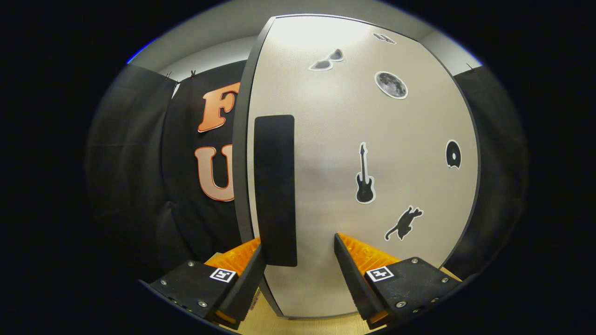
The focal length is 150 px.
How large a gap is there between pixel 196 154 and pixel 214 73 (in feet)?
2.023

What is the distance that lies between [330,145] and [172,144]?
908 mm

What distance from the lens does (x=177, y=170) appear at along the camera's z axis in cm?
61.4

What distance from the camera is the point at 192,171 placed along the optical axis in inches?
24.35

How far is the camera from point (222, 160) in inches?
23.71

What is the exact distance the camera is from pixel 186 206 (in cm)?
61.5

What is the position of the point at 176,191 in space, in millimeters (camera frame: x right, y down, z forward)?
(-671, 110, 609)

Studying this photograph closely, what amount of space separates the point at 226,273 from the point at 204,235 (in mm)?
785

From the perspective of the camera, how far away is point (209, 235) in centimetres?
62.0

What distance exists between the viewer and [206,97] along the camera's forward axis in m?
0.619

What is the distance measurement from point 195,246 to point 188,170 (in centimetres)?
49.1

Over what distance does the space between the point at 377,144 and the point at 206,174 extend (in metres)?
0.703

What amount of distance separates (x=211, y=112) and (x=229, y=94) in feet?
0.450

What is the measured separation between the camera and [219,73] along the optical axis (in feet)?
2.062

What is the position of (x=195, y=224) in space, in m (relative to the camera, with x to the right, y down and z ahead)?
(-0.558, 0.307, 0.617)

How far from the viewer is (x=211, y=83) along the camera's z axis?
0.628m

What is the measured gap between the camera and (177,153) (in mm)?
616

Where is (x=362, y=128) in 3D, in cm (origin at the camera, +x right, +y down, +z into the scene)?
(6.0, -5.1, 13.7)
